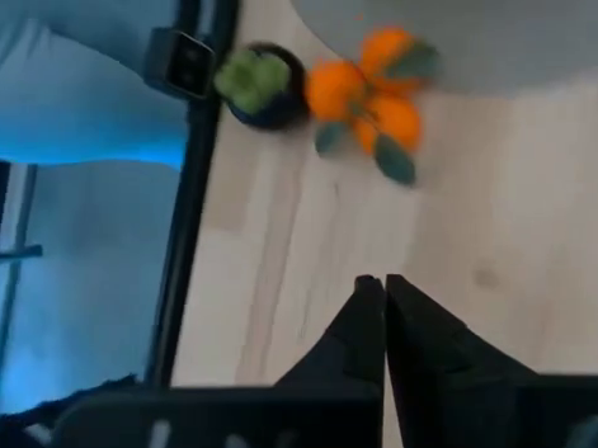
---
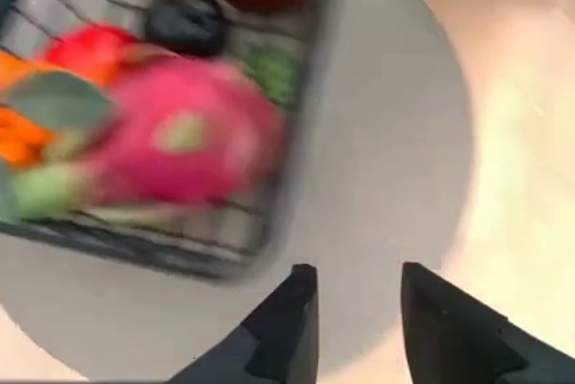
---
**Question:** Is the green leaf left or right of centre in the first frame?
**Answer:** right

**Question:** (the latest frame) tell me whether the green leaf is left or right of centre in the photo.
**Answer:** left

